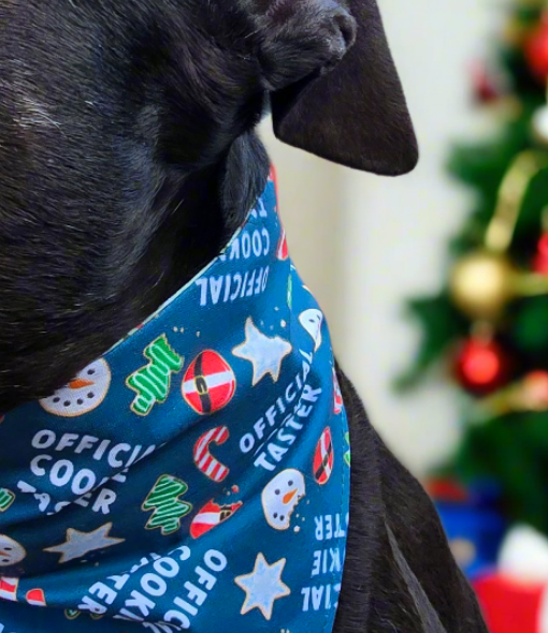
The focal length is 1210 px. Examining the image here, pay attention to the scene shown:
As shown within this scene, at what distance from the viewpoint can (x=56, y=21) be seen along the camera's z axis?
2.42 feet

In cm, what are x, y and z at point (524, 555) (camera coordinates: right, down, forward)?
(44, 42, 217)

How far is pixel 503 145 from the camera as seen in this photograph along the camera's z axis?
237 cm

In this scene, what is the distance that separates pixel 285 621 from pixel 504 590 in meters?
1.39

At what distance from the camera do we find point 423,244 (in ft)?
9.96

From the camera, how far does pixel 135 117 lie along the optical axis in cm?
78

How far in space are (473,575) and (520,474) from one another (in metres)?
0.22

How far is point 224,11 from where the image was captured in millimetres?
838

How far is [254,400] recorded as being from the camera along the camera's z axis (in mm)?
822

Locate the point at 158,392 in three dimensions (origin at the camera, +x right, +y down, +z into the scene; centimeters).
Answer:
(-7, 5, 78)

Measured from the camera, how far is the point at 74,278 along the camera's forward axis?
30.4 inches

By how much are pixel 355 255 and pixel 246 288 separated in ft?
7.67

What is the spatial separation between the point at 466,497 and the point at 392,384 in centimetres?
29

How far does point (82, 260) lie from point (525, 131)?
1717 millimetres

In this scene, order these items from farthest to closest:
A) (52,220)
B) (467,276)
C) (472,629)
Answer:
(467,276) > (472,629) > (52,220)

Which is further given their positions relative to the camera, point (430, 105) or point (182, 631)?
point (430, 105)

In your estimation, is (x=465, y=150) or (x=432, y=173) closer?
(x=465, y=150)

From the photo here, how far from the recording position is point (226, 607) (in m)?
0.81

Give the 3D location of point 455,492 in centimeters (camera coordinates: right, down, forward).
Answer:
(38, 37, 255)

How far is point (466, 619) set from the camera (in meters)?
1.06

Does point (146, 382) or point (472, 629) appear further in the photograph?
point (472, 629)

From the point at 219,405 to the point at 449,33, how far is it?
2.32m

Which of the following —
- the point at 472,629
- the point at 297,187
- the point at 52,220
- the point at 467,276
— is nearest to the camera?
the point at 52,220
